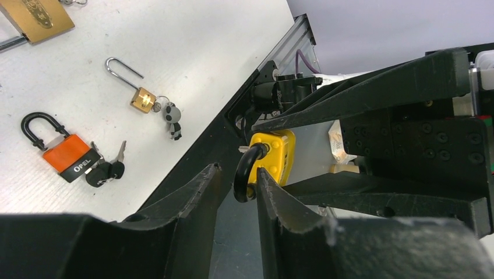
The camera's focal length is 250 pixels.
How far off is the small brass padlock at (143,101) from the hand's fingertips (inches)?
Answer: ~10.6 in.
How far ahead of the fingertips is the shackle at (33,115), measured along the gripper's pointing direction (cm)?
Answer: ~11.4 cm.
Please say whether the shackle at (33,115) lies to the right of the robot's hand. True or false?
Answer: False.
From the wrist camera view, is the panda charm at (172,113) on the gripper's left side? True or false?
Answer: True.
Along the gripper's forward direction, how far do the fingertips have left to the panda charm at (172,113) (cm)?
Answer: ~19.8 cm.
